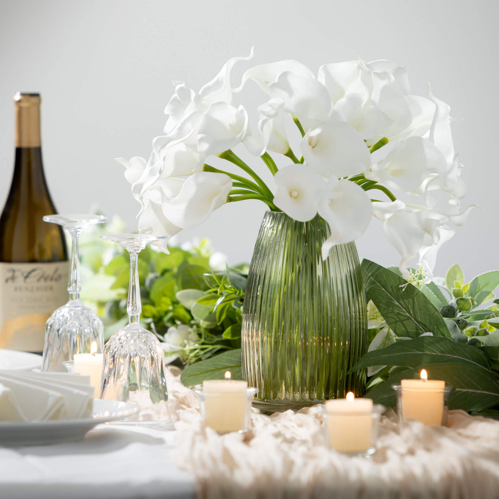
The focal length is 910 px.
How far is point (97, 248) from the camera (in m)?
1.614
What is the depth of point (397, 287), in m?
0.944
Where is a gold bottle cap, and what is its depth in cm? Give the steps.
Position in the image: (27, 120)
Edge pixels: (26, 92), (28, 146)
Apparent span = √((28 - 26)² + (146 - 92)²) = 54 px
Actual span ≈ 7.0 cm
Distance = focal length · actual span / apparent span = 910 · 7.0 / 54 = 118.0 cm
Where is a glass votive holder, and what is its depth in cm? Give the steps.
Position in the image: (226, 409)
Edge pixels: (200, 404), (250, 413)
Apparent span = √((250 - 200)² + (413 - 404)²) = 51 px
Actual span ≈ 4.6 cm
Distance = focal length · actual span / apparent span = 910 · 4.6 / 51 = 82.1 cm
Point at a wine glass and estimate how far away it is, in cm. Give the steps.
Position in the image: (136, 348)
Edge pixels: (129, 234), (140, 418)
Apparent span = √((140 - 129)² + (418 - 234)²) = 184 px
Actual span ≈ 19.2 cm
Distance = focal length · actual span / apparent span = 910 · 19.2 / 184 = 95.0 cm
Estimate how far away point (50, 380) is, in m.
0.856
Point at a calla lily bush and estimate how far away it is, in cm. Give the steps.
Position in the image: (312, 150)
Edge pixels: (118, 160), (459, 165)
Apparent span = √((459 - 118)² + (165 - 160)²) = 341 px
Actual span ≈ 34.0 cm
Distance = focal length · actual span / apparent span = 910 · 34.0 / 341 = 90.7 cm
